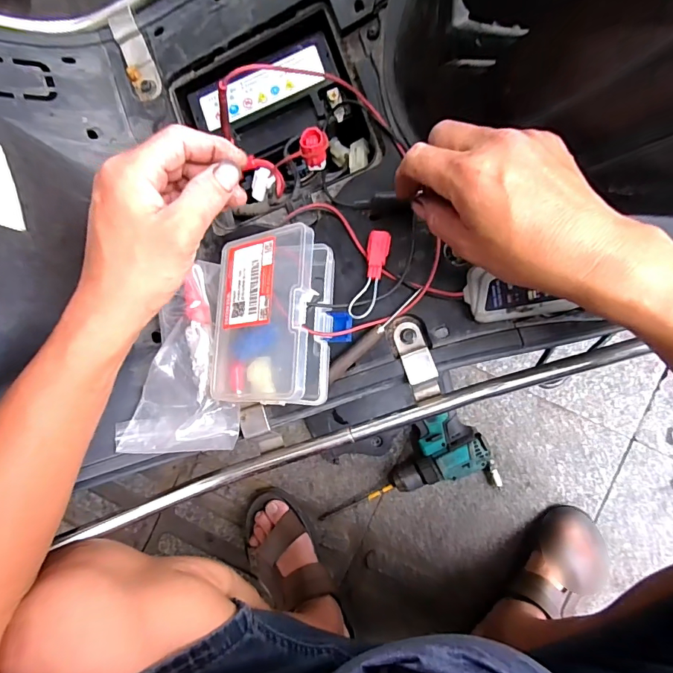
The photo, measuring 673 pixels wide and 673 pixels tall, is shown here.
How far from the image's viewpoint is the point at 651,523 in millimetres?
651

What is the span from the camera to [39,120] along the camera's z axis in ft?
1.354

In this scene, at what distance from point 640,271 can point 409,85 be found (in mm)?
236

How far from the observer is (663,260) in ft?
0.790

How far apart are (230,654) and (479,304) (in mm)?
321

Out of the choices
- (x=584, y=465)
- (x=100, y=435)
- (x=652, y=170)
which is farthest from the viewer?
(x=584, y=465)

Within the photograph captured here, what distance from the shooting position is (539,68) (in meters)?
0.283

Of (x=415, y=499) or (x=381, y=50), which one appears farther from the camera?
(x=415, y=499)

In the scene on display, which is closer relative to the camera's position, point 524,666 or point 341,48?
point 524,666

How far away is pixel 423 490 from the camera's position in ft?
2.167

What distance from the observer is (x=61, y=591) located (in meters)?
0.261

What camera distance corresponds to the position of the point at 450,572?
0.640 m

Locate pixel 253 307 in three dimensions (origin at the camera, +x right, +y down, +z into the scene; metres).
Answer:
(-0.066, -0.020, 0.351)

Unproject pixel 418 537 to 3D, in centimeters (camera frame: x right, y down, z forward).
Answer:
(12.3, 30.9, 64.9)

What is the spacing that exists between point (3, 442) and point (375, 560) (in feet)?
1.798

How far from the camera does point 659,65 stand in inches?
9.67

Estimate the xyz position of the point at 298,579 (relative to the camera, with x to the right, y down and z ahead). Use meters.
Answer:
(-0.053, 0.338, 0.581)

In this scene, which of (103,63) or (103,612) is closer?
(103,612)

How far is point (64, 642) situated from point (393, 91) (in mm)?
461

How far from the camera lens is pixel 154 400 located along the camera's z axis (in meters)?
0.373

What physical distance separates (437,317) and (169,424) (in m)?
0.241

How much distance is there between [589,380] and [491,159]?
21.01 inches

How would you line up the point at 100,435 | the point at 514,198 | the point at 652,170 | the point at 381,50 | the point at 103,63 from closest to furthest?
the point at 514,198 < the point at 652,170 < the point at 100,435 < the point at 381,50 < the point at 103,63
